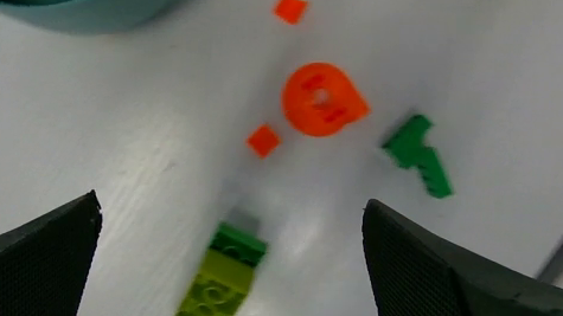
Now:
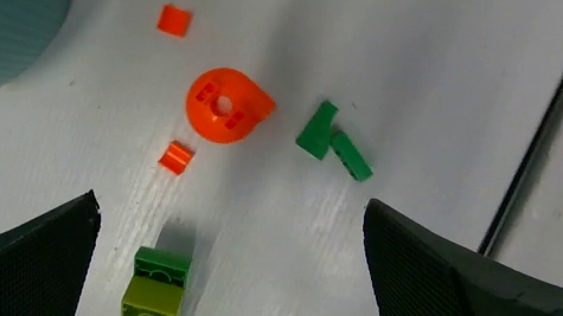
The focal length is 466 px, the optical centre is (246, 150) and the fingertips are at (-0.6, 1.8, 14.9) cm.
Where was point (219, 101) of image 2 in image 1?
[316, 95]
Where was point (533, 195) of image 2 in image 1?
out of view
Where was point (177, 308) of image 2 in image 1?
[248, 287]
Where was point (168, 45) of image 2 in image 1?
[278, 29]
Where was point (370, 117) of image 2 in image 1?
[455, 139]
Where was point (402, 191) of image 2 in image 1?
[474, 215]
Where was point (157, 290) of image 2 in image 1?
[229, 266]
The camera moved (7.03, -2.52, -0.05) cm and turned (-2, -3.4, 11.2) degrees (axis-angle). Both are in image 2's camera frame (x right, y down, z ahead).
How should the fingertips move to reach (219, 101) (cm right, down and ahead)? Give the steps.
In image 1: (316, 95)
Lens distortion: small
Without the rotation = (316, 95) rotated by (2, 3.4, -11.2) degrees = (331, 62)
Disparity in x = 331 - 219 = 112 px
Pixels from centre = 331 - 246 = 85 px
Depth = (focal length · move right - pixels from centre · move ahead) / disparity = (466 · 7.03 - 85 · (-0.05)) / 112 = (3275.98 - (-4.25)) / 112 = 3280.23 / 112 = 29.3 cm
Right of the camera = (x - centre x) · depth / focal length = (219 - 246) · 29.3 / 466 = -1.7 cm
Down from the camera = (y - centre y) · depth / focal length = (101 - 150) · 29.3 / 466 = -3.1 cm
Offset = (right, down, depth) - fingertips = (-1.7, -3.1, 29.3) - (-0.6, 1.8, 14.9) = (-1.1, -4.9, 14.4) cm
Would closing now pinch that exact spot? no
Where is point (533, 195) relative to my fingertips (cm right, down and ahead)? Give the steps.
In image 1: out of view, so can't triangulate
Depth by eye ≈ 28.5 cm
Right of the camera ≈ 17.9 cm
Down from the camera ≈ 2.8 cm
Offset = (right, down, depth) - fingertips = (17.9, 2.8, 28.5) - (-0.6, 1.8, 14.9) = (18.5, 1.0, 13.6) cm
Would closing now pinch that exact spot? no
